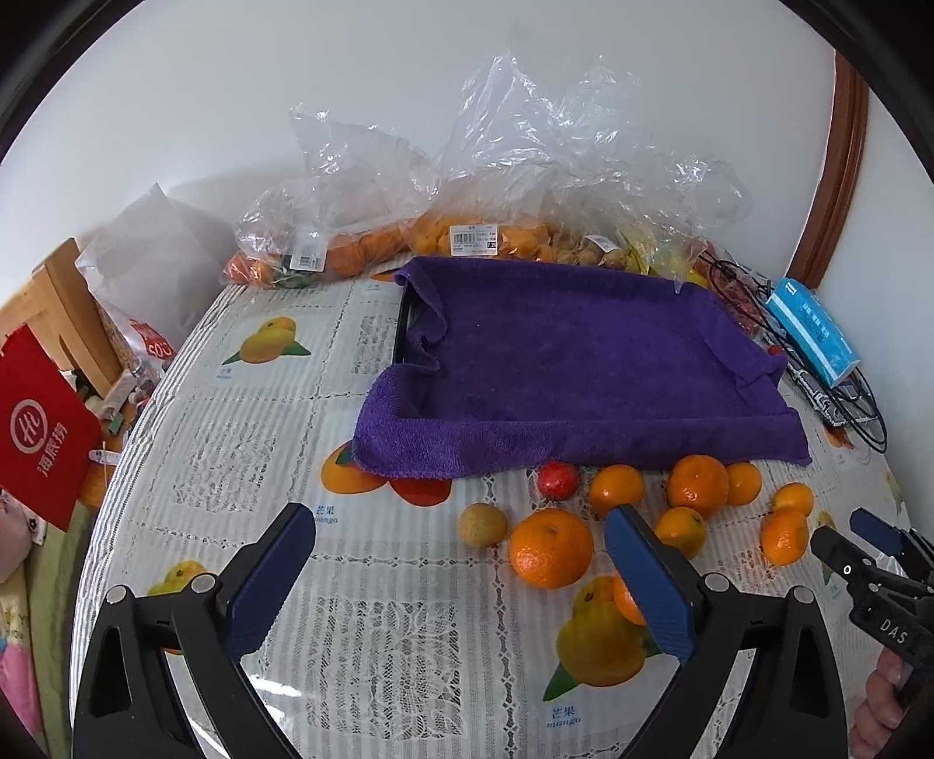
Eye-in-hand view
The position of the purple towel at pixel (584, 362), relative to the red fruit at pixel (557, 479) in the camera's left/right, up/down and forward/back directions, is 4.7 centimetres to the right, 7.6 centimetres up and 8.8 centimetres forward.
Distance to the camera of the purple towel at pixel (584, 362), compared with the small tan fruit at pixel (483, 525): farther.
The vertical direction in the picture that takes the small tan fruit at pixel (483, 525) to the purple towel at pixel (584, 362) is up.
